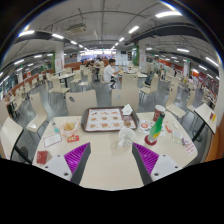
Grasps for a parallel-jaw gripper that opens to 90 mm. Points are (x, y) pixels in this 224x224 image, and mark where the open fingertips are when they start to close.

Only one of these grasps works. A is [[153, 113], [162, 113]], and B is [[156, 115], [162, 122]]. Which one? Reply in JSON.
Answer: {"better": "B", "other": "misses"}

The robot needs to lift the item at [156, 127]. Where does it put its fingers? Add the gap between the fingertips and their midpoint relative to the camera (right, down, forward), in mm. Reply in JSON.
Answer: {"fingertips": [[155, 115], [165, 122]], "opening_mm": 68, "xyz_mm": [248, 39, 402]}

